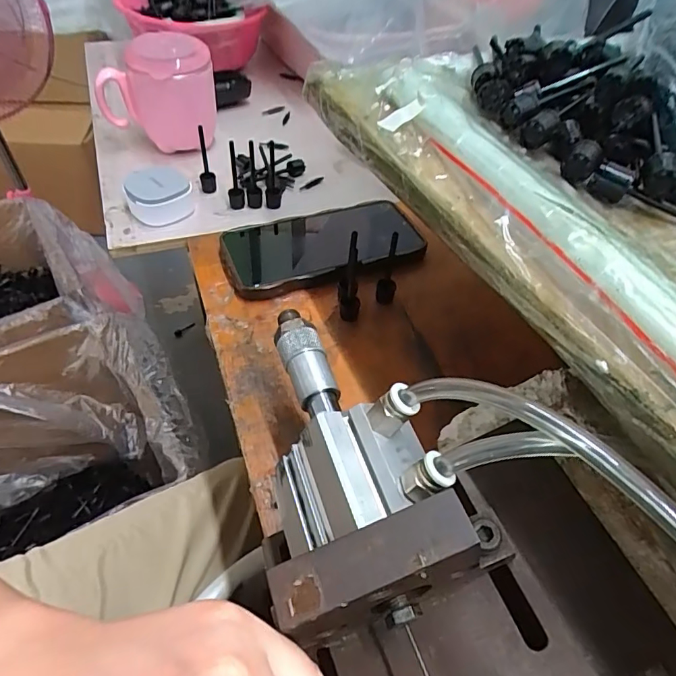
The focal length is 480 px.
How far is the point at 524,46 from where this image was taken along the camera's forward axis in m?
0.27

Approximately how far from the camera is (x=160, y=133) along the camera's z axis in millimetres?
508

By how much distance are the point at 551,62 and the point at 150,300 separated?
4.119 ft

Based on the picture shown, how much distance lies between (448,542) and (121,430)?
0.69 m

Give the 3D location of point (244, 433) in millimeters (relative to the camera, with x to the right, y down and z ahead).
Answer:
(-58, 59, 297)

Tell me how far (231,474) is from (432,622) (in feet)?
0.99

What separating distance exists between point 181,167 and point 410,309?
0.29 m

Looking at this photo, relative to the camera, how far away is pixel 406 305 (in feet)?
1.25

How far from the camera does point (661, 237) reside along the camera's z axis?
21.2 cm

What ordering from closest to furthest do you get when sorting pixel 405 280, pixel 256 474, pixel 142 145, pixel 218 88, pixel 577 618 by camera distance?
pixel 577 618 → pixel 256 474 → pixel 405 280 → pixel 142 145 → pixel 218 88

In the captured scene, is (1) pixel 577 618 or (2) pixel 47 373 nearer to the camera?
(1) pixel 577 618

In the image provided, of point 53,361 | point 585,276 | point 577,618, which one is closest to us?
point 585,276

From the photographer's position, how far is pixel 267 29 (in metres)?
0.64

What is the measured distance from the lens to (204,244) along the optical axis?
41.3cm

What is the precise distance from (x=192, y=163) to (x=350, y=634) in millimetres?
457

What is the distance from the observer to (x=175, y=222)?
426 mm

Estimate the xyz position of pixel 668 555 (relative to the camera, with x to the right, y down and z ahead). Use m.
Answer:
(0.145, 0.096, 0.211)

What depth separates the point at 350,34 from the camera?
49.5cm

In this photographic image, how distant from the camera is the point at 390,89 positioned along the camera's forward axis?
27.6cm

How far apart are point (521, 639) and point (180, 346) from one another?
1.15 m

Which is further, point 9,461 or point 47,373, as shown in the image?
point 9,461

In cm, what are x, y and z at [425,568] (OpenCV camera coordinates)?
(2.8, 7.4, 15.4)

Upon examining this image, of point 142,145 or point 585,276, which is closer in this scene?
point 585,276
